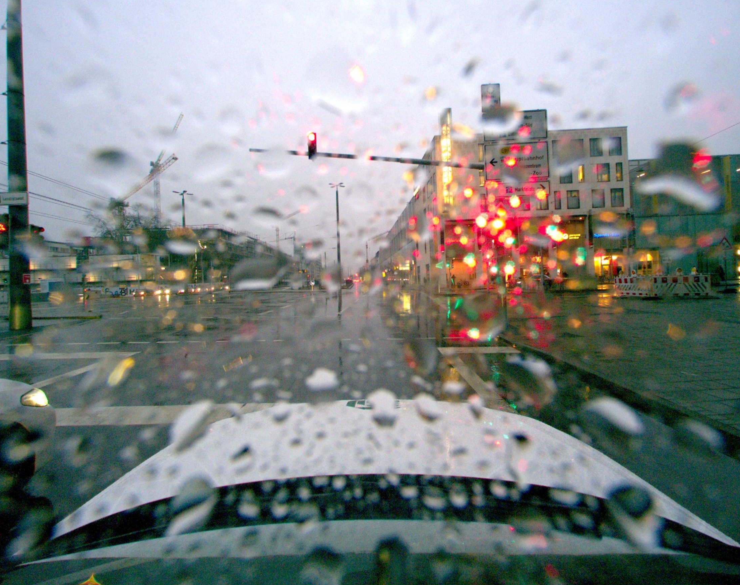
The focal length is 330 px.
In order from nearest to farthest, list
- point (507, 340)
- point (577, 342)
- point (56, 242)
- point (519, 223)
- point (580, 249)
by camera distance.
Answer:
point (577, 342) < point (507, 340) < point (56, 242) < point (519, 223) < point (580, 249)

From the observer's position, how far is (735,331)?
6990mm

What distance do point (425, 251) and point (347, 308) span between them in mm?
40543

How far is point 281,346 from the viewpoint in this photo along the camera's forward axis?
726 centimetres

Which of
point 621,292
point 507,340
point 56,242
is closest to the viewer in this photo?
point 507,340

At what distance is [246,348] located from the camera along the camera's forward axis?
722 centimetres

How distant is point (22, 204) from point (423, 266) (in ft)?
165

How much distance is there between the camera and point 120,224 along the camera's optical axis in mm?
74561

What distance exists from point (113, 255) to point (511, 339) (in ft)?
267

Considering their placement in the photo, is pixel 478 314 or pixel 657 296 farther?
pixel 657 296

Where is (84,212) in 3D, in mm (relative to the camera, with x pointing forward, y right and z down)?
(10933, -9708, -2716)

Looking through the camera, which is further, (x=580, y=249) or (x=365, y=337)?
(x=580, y=249)

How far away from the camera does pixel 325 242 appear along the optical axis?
129 ft

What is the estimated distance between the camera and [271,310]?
15224mm

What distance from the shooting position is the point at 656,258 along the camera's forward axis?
15.1m

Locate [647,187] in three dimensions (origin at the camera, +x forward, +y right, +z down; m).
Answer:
(46.89, 40.60, -15.24)

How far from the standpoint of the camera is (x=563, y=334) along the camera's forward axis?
7884 mm

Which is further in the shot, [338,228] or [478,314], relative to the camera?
[338,228]

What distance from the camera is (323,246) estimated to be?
129ft

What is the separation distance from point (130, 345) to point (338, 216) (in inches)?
1575

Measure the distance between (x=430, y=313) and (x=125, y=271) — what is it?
61726 millimetres

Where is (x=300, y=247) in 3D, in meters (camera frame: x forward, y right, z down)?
(38.92, -8.34, -5.37)

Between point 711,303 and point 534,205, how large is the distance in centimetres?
3307
